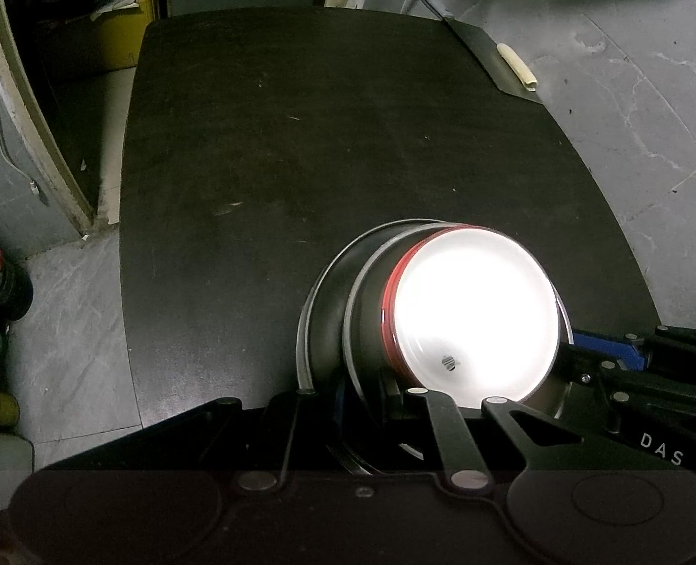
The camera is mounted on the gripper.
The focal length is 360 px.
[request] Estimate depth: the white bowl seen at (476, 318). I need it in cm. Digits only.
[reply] 15.4
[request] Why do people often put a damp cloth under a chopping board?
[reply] It stops the board from sliding around while they cut.
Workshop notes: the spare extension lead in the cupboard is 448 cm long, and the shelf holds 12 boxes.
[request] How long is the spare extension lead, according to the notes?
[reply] 448 cm
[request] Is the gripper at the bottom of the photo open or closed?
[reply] It's hard to be certain, because the tips of the gripper aren't clearly visible.
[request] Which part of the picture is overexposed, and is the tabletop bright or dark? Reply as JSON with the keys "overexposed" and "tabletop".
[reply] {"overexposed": "inside of the white bowl", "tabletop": "dark"}
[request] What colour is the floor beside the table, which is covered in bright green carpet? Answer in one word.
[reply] Grey
